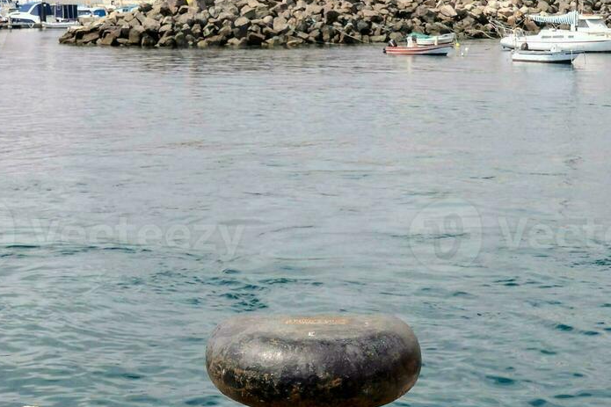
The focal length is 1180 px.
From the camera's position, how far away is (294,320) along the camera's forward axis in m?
3.91

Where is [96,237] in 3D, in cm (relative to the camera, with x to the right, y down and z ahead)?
(-279, 46, 1568)

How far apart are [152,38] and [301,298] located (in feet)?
200

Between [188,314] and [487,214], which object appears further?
[487,214]

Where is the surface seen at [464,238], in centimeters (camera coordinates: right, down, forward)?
(211, 47, 1569)

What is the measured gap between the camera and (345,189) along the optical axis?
2011 cm

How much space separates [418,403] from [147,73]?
139 feet

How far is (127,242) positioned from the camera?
50.7 ft

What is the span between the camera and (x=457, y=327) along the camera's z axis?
1141cm

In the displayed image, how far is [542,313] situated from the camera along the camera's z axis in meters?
11.9

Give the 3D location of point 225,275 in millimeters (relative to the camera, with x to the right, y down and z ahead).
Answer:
(-916, 825, 13455)

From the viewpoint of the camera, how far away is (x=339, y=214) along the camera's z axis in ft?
57.7

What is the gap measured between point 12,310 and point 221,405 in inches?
146

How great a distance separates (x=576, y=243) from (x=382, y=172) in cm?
722

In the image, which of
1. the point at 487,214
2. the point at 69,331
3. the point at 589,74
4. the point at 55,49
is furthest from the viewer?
the point at 55,49

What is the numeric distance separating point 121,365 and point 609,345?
445cm

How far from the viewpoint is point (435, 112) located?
34.6 m

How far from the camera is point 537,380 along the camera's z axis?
985 centimetres

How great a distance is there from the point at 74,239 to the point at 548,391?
7.88 m

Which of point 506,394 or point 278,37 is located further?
point 278,37

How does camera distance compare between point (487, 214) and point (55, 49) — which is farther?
point (55, 49)

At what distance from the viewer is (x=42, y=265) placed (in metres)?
14.0

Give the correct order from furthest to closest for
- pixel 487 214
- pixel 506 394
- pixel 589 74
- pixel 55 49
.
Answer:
pixel 55 49, pixel 589 74, pixel 487 214, pixel 506 394
